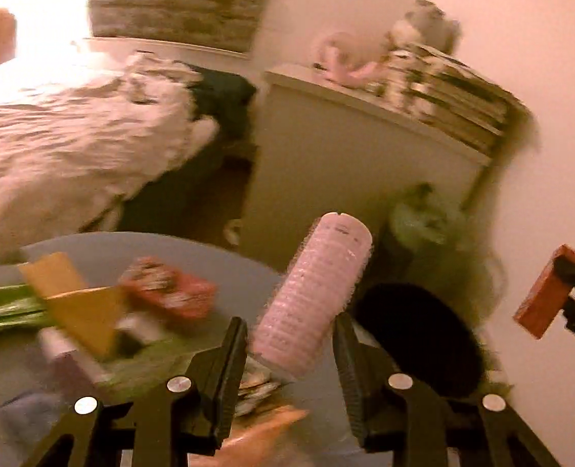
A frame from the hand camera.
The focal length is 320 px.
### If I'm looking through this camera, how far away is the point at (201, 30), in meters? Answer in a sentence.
The point at (201, 30) appears at a camera distance of 1.519 m.

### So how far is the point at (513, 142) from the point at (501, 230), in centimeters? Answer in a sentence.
Going straight from the point at (513, 142) to the point at (501, 230) covers 23.5 cm.

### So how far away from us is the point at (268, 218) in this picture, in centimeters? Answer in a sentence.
From the viewpoint of this photo, the point at (268, 218) is 81.1 cm away.

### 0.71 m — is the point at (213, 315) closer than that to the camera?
yes

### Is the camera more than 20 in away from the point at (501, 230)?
yes

